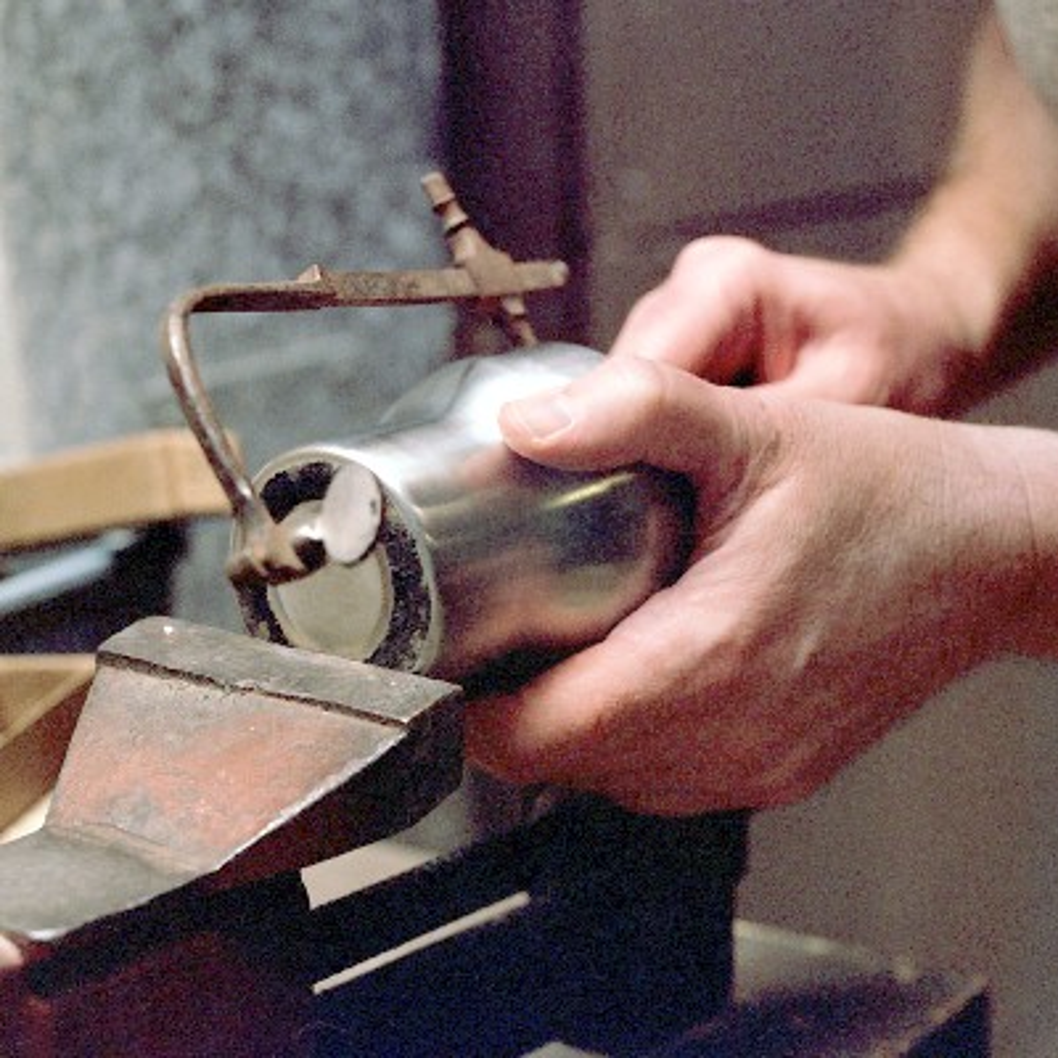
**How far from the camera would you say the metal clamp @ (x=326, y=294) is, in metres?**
0.512 metres.

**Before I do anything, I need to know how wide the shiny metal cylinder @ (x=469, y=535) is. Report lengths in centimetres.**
6.8 centimetres.

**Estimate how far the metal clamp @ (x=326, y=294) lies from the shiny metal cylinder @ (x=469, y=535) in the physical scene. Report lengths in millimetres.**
73 millimetres.

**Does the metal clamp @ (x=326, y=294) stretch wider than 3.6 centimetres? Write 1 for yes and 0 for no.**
1

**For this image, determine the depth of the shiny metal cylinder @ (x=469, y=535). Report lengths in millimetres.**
477 millimetres.

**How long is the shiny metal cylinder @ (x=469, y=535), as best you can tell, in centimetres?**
9.8 centimetres.

